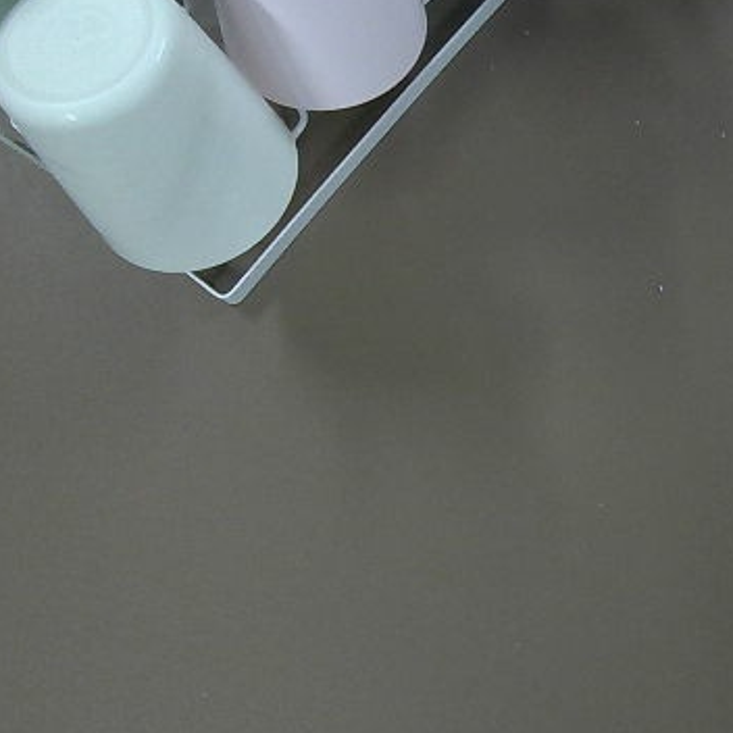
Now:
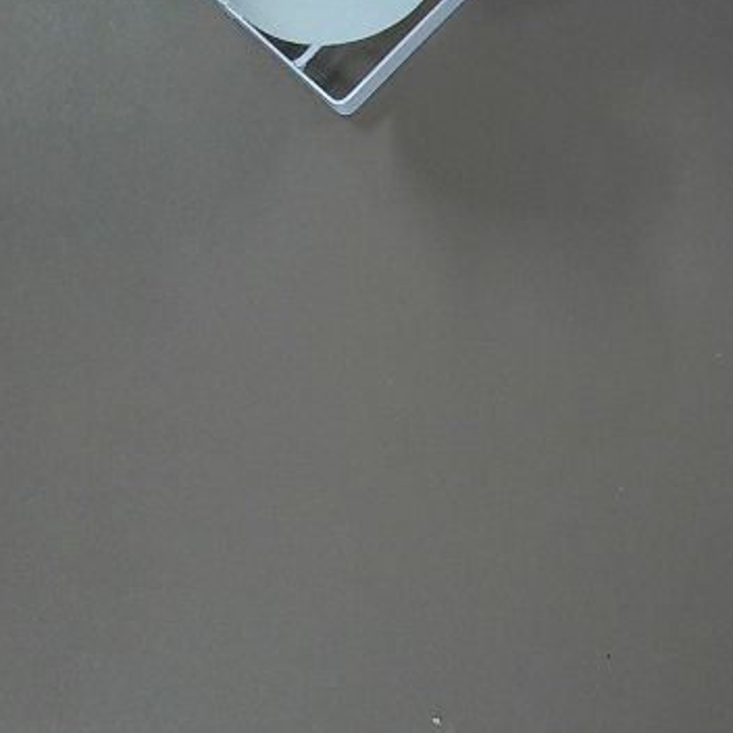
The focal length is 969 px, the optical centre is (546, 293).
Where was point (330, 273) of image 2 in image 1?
[227, 458]
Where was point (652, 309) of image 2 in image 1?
[535, 466]
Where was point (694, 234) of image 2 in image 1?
[569, 390]
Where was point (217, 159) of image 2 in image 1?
[115, 356]
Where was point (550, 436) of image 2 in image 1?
[446, 598]
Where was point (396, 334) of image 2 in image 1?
[293, 511]
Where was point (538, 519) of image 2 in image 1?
[438, 681]
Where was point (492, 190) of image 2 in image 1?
[376, 364]
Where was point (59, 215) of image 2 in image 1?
out of view
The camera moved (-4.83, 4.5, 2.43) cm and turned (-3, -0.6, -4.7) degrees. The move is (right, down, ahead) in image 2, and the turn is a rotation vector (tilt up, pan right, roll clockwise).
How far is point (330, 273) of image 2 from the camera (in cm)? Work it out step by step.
Same point in image 1: (227, 458)
Lens distortion: small
Without the rotation = (227, 458) rotated by (3, 0.6, 4.7) degrees = (230, 380)
Parallax in y = 380 - 273 = 107 px
Pixels from centre = 380 - 293 = 87 px
Depth = (focal length · move down - pixels from centre · move ahead) / parallax = (969 · 4.5 - 87 · 2.43) / 107 = (4360.5 - 211.41) / 107 = 4149.09 / 107 = 38.8 cm
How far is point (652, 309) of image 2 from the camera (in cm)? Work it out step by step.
Same point in image 1: (535, 466)
Lens distortion: small
Without the rotation = (535, 466) rotated by (3, 0.6, 4.7) degrees = (533, 413)
Parallax in x = 533 - 652 = -119 px
Pixels from centre = 533 - 546 = -13 px
Depth = (focal length · move right - pixels from centre · move ahead) / parallax = (969 · (-4.83) - (-13) · 2.43) / (-119) = (-4680.27 - (-31.59)) / (-119) = -4648.68 / (-119) = 39.1 cm
